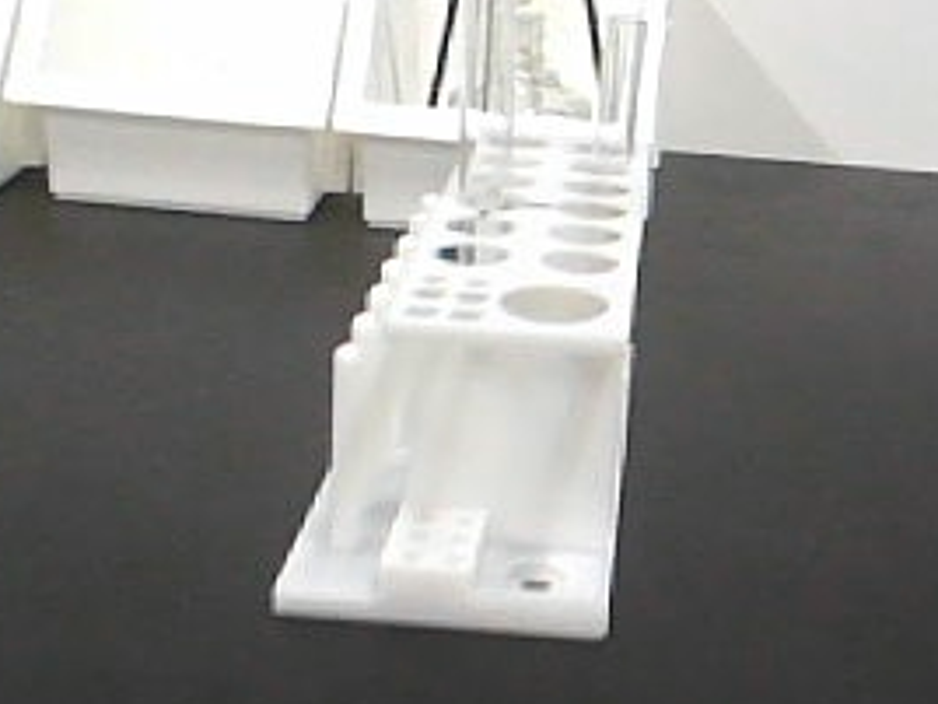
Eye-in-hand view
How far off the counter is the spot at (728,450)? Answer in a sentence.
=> It's 0.0 cm up.
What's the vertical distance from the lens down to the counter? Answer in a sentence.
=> The camera is at 26.1 cm.
